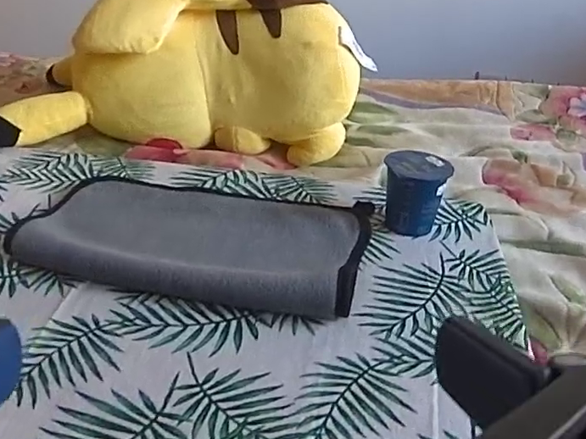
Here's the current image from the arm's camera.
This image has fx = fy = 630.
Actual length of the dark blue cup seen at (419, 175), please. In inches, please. 3.2
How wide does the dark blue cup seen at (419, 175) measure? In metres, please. 0.054
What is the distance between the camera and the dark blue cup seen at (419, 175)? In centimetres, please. 56.6
